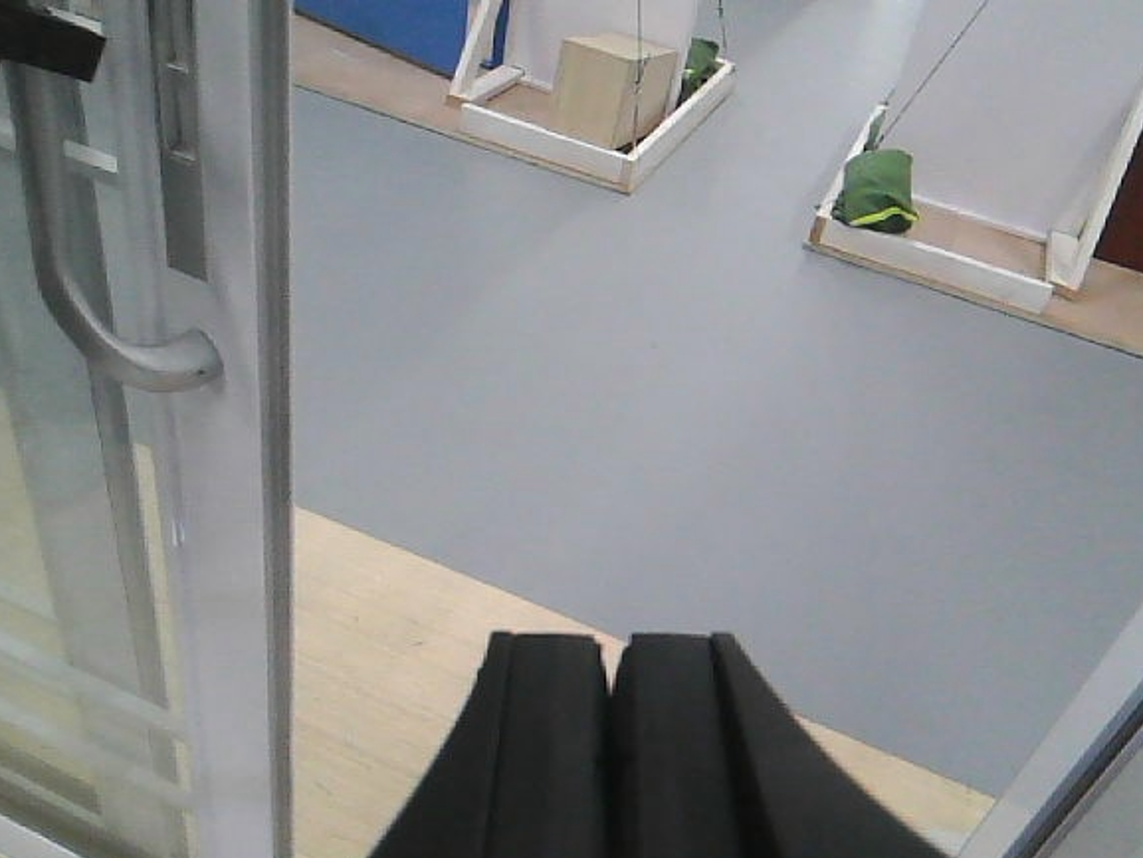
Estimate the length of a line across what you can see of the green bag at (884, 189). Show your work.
Actual size ≈ 18.9 cm
Edges: (842, 182), (912, 195)
Size in the image = √((912 − 842)² + (195 − 182)²) = 71 px
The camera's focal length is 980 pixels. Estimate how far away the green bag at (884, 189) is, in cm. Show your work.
Distance from the camera = focal length × actual size / size in the image = 980 × 18.9 / 71 = 260.9 cm
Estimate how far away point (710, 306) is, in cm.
230.3
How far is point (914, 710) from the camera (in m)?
1.46
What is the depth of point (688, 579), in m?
1.58
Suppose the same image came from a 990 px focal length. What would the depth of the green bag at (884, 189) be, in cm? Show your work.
Distance from the camera = focal length × actual size / size in the image = 990 × 18.9 / 71 = 263.5 cm
